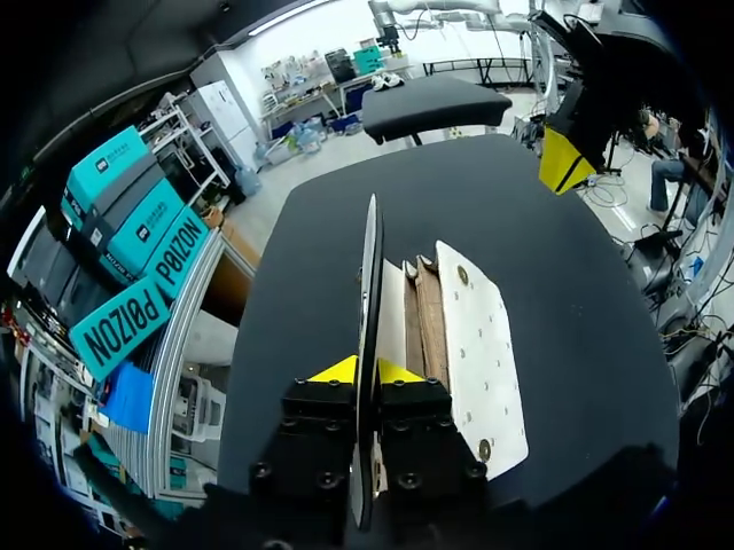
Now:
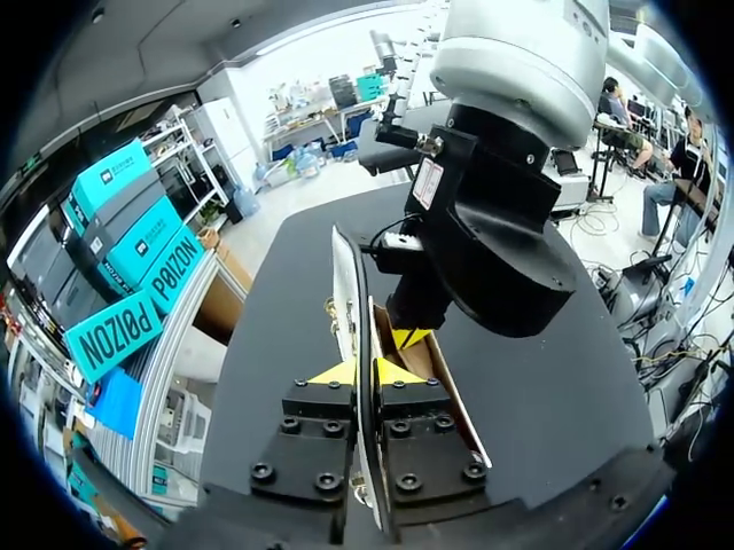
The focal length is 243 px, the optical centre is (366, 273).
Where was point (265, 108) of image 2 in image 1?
[261, 87]
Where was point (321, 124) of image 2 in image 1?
[320, 99]
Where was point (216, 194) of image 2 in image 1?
[217, 176]
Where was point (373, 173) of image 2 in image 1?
[379, 141]
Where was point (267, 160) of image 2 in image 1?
[267, 139]
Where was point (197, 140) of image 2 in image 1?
[194, 124]
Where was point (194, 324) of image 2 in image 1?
[202, 307]
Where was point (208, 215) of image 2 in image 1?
[210, 199]
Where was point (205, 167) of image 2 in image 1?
[204, 151]
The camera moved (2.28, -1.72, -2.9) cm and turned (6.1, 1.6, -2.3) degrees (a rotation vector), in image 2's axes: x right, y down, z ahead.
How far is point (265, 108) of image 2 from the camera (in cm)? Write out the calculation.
Same point in image 1: (261, 87)
Lens distortion: too large to triangulate
Depth ~ 345.5 cm
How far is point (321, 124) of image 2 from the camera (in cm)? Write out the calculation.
Same point in image 1: (320, 99)
Lens distortion: too large to triangulate
Depth ~ 366.3 cm
